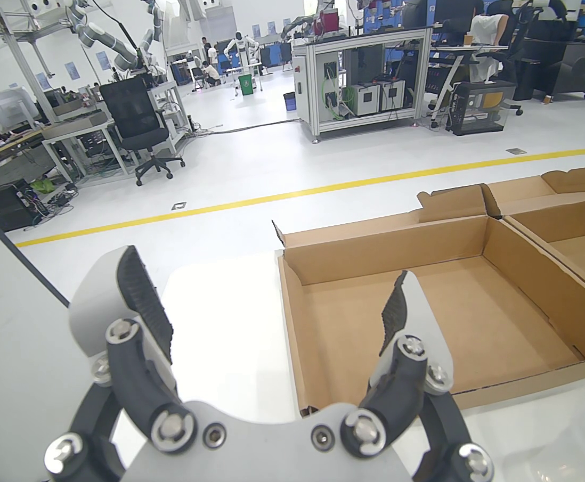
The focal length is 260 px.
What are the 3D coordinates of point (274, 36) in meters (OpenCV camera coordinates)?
(-0.393, -4.410, 5.581)

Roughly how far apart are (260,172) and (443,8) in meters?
2.341

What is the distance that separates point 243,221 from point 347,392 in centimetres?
174.0

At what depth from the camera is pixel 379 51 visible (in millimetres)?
3053

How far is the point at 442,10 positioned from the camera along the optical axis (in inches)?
98.64

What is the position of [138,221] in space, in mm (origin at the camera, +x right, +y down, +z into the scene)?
(-1356, -180, 2132)

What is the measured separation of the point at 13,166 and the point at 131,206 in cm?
180.4

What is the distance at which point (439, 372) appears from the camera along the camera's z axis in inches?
3.17

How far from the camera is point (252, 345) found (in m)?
0.341

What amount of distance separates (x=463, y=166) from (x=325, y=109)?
59.52 inches

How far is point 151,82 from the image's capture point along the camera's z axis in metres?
3.015

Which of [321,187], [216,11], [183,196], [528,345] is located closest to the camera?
[528,345]

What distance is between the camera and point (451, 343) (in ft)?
0.996

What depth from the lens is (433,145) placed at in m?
2.611

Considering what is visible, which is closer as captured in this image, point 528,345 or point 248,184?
point 528,345

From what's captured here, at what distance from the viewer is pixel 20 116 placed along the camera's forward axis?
8.852 feet

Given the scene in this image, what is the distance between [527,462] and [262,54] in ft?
23.629

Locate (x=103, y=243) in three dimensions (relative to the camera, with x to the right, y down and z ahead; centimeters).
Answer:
(-153.9, 1.4, 191.4)

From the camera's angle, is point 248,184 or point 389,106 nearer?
point 248,184

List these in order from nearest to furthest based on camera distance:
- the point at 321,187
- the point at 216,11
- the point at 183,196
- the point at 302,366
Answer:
the point at 302,366
the point at 321,187
the point at 183,196
the point at 216,11

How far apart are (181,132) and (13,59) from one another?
8.262 feet

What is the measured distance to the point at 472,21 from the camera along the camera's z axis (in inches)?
98.68

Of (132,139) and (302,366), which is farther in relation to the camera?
(132,139)
